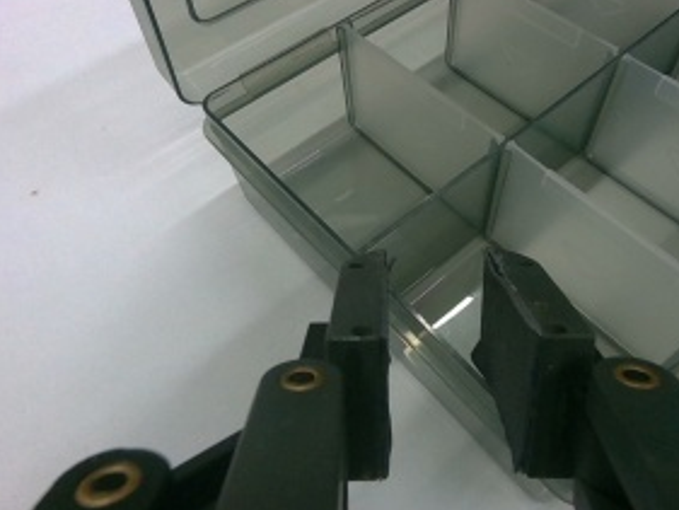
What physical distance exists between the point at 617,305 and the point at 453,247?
4.7 cm

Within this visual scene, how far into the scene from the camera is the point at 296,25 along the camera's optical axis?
5.89 inches

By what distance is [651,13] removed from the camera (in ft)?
0.559

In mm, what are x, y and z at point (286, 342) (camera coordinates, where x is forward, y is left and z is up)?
(151, 15, -25)

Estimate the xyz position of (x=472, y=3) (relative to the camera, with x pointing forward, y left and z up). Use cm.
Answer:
(16.8, -4.4, 8.3)

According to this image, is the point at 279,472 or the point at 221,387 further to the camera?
the point at 221,387

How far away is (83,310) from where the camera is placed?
0.539 ft

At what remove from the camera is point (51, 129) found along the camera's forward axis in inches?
8.14

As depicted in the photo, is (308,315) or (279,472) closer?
(279,472)

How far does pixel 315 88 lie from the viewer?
0.551 feet

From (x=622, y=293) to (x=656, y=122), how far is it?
0.054 m

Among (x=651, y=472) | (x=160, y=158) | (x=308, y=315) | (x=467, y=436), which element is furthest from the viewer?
(x=160, y=158)

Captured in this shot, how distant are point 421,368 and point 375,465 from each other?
0.059 meters

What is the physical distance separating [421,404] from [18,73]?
8.23 inches

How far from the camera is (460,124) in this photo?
0.434 feet

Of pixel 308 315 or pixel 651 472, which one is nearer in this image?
pixel 651 472

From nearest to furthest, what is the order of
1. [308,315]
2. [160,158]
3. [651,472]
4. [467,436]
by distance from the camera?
[651,472], [467,436], [308,315], [160,158]

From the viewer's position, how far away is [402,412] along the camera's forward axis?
13.6 cm

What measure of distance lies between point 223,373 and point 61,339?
50 millimetres

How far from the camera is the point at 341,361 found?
0.073 metres

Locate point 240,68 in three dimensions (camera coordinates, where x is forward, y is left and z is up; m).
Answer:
(0.148, 0.027, 0.051)

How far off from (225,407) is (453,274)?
73mm

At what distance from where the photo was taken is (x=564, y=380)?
6.9 centimetres
